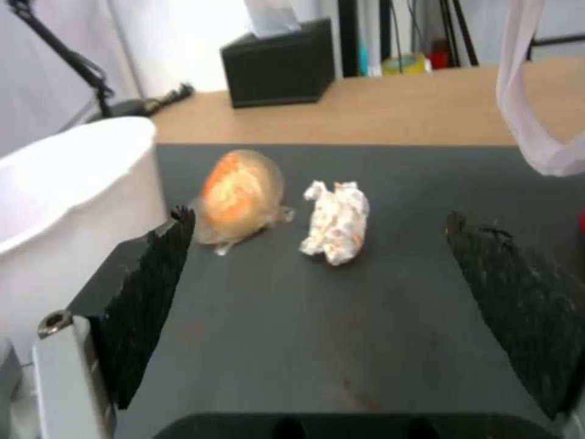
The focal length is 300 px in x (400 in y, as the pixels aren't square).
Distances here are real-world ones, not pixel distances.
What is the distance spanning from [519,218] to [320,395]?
0.701 feet

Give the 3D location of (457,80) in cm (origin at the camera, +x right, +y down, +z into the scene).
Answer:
(28.2, -18.2, 50.3)

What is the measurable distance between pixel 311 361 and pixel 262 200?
0.13m

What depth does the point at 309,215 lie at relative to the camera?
0.32 metres

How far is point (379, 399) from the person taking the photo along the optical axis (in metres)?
0.18

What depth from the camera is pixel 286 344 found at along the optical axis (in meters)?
0.22

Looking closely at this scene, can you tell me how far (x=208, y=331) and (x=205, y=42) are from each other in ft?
2.24

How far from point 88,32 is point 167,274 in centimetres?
101.0

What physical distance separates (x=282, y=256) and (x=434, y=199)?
6.27 inches

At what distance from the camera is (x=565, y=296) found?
2.81 inches

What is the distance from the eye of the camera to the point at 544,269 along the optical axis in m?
0.08

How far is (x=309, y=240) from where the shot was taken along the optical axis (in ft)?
0.85

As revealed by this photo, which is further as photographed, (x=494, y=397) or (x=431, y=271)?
(x=431, y=271)

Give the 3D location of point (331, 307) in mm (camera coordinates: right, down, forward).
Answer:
(29, 51, 232)

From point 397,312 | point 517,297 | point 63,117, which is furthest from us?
point 63,117

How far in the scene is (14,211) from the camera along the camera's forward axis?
12.59 inches

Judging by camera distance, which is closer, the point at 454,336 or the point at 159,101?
the point at 454,336

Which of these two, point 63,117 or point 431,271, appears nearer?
point 431,271

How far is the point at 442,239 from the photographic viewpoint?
10.15 inches

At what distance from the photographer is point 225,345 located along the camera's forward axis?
8.92 inches

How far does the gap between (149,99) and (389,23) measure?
35.50 inches

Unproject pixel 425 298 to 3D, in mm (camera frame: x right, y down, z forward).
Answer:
(99, 43, 222)

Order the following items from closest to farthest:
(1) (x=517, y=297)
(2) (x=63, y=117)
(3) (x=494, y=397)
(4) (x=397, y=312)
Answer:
(1) (x=517, y=297) < (3) (x=494, y=397) < (4) (x=397, y=312) < (2) (x=63, y=117)
